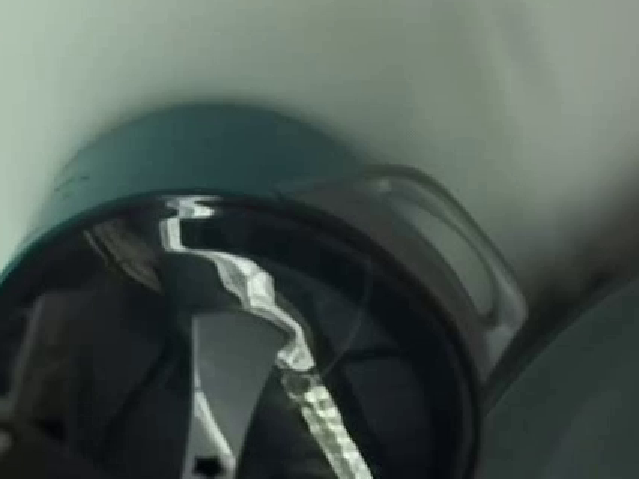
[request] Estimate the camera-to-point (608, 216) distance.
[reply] Roughly 326 mm.
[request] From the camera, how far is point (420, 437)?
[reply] Roughly 243 mm.
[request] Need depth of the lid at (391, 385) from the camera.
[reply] Roughly 235 mm.
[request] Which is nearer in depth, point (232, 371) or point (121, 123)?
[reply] Point (232, 371).
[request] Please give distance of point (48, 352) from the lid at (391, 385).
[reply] Roughly 114 mm.
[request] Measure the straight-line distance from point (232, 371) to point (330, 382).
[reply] Roughly 21 mm.
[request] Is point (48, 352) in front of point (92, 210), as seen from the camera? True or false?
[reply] True.
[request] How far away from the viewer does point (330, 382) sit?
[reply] Roughly 233 mm.
